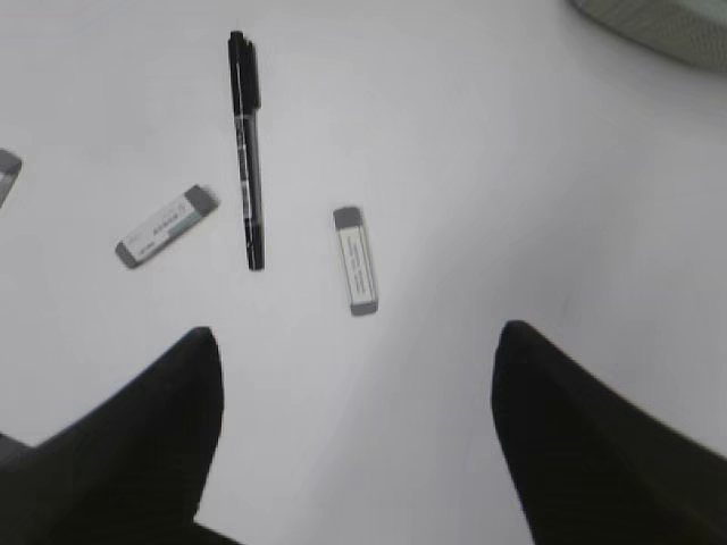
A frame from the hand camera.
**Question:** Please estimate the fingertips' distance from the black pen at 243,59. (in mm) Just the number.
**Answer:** 240

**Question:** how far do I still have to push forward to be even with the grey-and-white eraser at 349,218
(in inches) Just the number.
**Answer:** 7.6

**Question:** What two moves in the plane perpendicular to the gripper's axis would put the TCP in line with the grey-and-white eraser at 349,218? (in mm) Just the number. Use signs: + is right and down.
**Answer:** (-3, 40)

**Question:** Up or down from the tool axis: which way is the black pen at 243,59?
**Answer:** up

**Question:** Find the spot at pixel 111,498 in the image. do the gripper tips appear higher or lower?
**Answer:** higher

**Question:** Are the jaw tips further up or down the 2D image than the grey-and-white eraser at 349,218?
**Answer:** down

